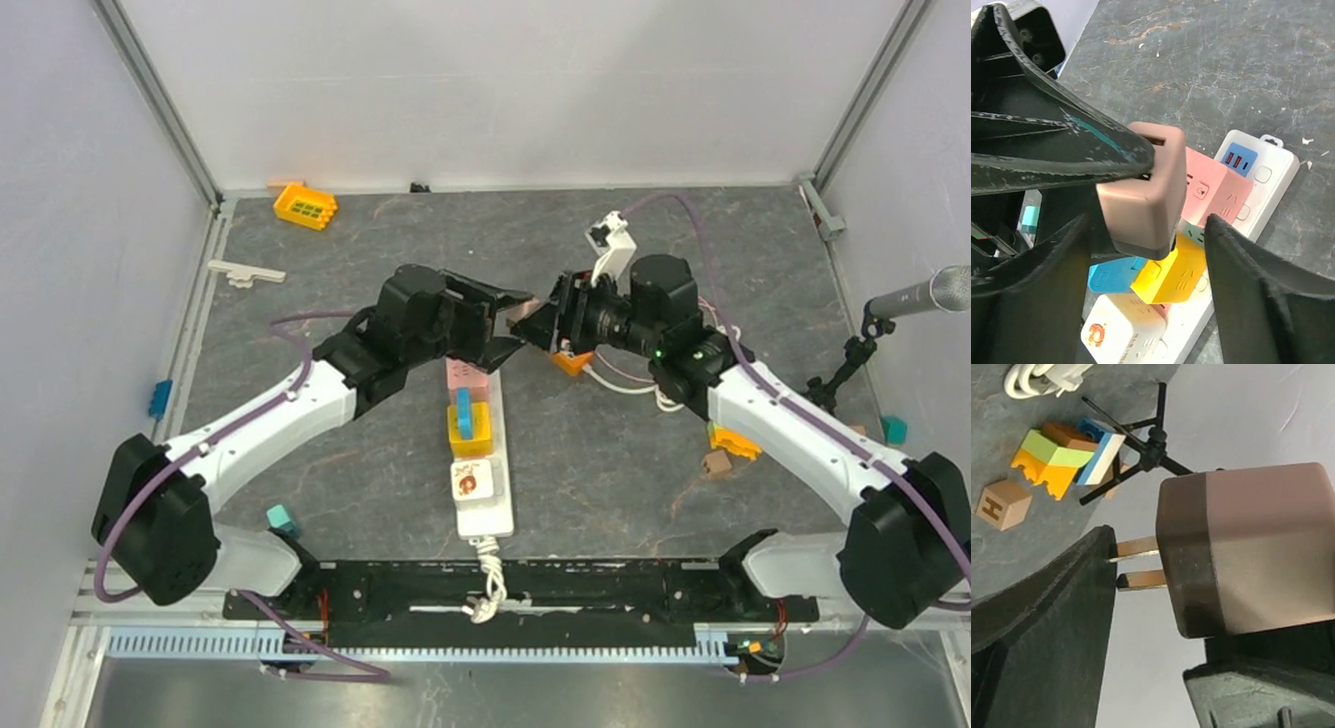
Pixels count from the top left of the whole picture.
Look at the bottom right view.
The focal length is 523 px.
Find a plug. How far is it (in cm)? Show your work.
Pixel: (1250, 550)
Endpoints: (1219, 470), (1236, 633)
Apparent size = sqrt((1236 - 1219)**2 + (633 - 470)**2) = 164 px
Actual size ~ 4.3 cm
Distance = focal length * actual size / apparent size = 523 * 4.3 / 164 = 13.7 cm
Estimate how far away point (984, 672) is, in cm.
6.6
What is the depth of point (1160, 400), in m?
0.669
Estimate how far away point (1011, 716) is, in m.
0.074
